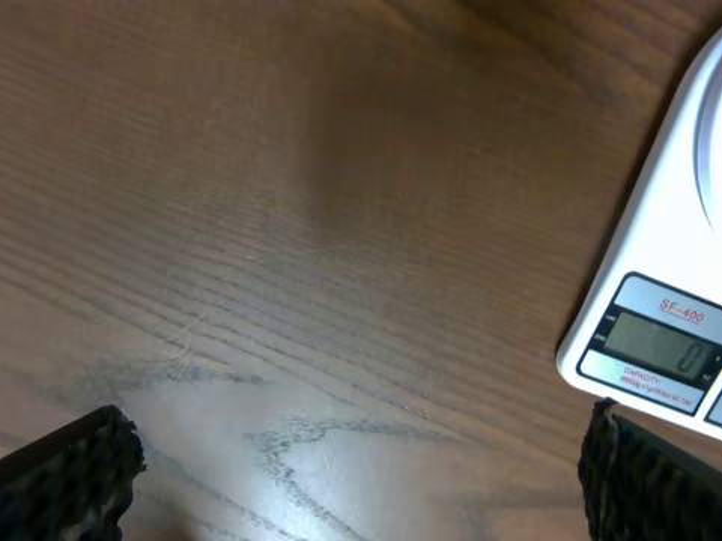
> Would you say the display is left or right of the gripper?
right
> How much lateral travel brings the tool tip in line with the scale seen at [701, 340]?
right: 16.1 cm
> Measured only along the gripper's pointing direction, how far away from the fingertips is the scale?
12.1 cm
